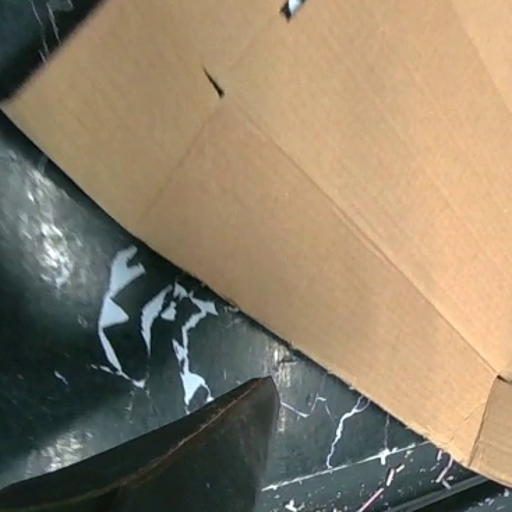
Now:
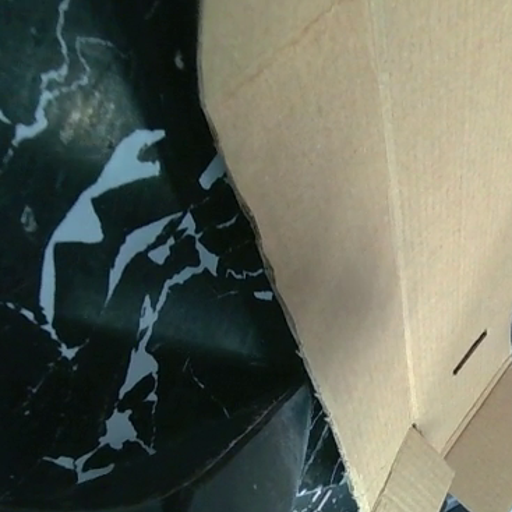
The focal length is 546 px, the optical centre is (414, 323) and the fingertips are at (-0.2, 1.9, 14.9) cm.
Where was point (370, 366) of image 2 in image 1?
[388, 340]
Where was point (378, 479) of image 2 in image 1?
[465, 428]
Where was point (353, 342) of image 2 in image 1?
[353, 326]
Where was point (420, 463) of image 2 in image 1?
out of view
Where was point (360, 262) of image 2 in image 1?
[326, 269]
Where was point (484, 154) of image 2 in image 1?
[437, 137]
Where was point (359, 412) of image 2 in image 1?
[392, 377]
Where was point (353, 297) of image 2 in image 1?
[332, 295]
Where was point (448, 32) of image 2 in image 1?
[327, 79]
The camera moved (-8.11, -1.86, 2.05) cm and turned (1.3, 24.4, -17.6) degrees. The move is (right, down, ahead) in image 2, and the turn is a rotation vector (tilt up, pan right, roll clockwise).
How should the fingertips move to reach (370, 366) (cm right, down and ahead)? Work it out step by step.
Match in image 1: (388, 340)
Lens distortion: small
With the camera's turn undone = (388, 340) rotated by (-1.3, -24.4, 17.6) degrees = (131, 307)
Disparity in x = 131 - 370 = -239 px
Pixels from centre = 131 - 414 = -283 px
Depth = (focal length * move right - pixels from centre * move ahead) / disparity = (546 * (-8.11) - (-283) * 2.05) / (-239) = (-4428.06 - (-580.15)) / (-239) = -3847.91 / (-239) = 16.1 cm
Right of the camera = (x - centre x) * depth / focal length = (370 - 414) * 16.1 / 546 = -1.3 cm
Down from the camera = (y - centre y) * depth / focal length = (366 - 323) * 16.1 / 546 = 1.3 cm
From the fingertips = (right, down, depth) - fingertips = (-1.3, 1.3, 16.1) - (-0.2, 1.9, 14.9) = (-1.1, -0.6, 1.2) cm
Between the fingers? maybe
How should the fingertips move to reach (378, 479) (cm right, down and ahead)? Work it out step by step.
Match in image 1: (465, 428)
Lens distortion: small
With the camera's turn undone = (465, 428) rotated by (-1.3, -24.4, 17.6) degrees = (189, 422)
Disparity in x = 189 - 378 = -189 px
Pixels from centre = 189 - 414 = -225 px
Depth = (focal length * move right - pixels from centre * move ahead) / disparity = (546 * (-8.11) - (-225) * 2.05) / (-189) = (-4428.06 - (-461.25)) / (-189) = -3966.81 / (-189) = 21.0 cm
Right of the camera = (x - centre x) * depth / focal length = (378 - 414) * 21.0 / 546 = -1.4 cm
Down from the camera = (y - centre y) * depth / focal length = (479 - 323) * 21.0 / 546 = 6.0 cm
From the fingertips = (right, down, depth) - fingertips = (-1.4, 6.0, 21.0) - (-0.2, 1.9, 14.9) = (-1.2, 4.1, 6.1) cm
Between the fingers? no
